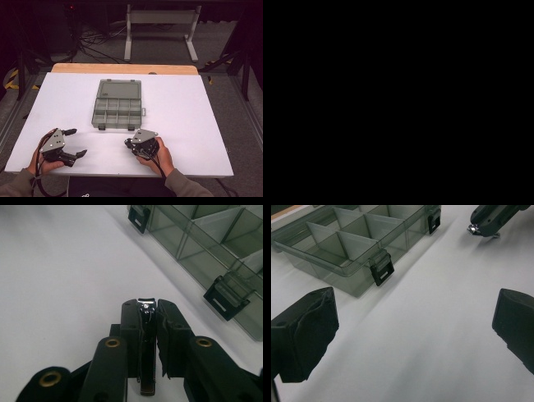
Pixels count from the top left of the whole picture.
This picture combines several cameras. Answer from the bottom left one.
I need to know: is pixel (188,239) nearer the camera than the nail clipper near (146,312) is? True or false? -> False.
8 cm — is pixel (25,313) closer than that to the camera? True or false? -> False.
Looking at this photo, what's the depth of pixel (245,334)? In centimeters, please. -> 13.4 cm.
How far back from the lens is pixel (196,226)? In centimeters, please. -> 13.2 cm.
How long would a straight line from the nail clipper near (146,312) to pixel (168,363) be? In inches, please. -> 1.1 in.
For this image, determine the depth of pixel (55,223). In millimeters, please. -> 188 mm.
